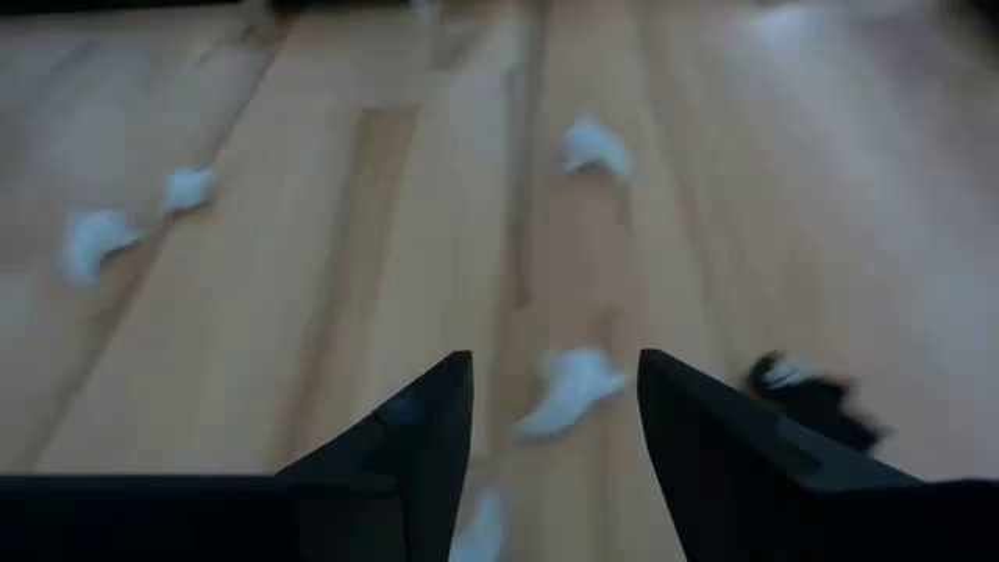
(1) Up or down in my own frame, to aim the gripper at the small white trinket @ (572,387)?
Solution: Down.
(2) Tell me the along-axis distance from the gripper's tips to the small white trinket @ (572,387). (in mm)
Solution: 40 millimeters.
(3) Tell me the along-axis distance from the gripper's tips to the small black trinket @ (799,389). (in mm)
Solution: 27 millimeters.
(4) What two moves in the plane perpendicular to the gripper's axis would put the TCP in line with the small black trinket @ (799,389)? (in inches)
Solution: Right: 2.9 inches / down: 0.9 inches.
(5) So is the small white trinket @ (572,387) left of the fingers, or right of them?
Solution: Right.
